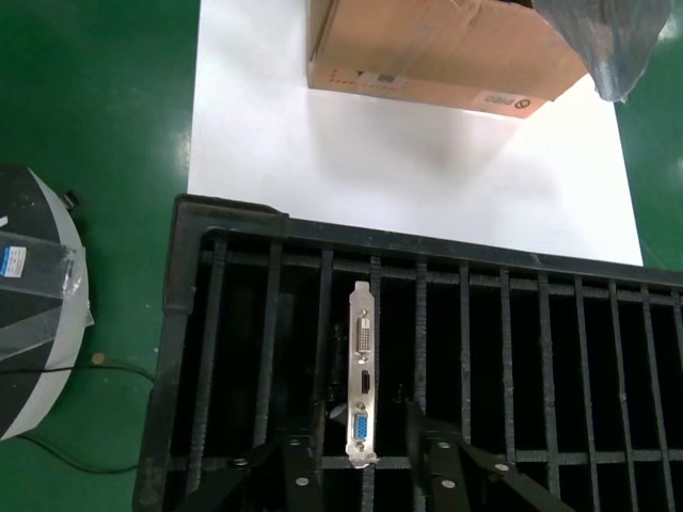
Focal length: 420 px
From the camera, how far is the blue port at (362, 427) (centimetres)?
about 27.3 cm
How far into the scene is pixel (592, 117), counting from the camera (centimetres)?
about 60.8 cm
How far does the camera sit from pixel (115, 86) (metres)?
about 1.097 m
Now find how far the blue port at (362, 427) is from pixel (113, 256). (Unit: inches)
about 36.8 in
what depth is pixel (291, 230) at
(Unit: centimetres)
about 30.0 cm
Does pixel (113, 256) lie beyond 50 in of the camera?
no
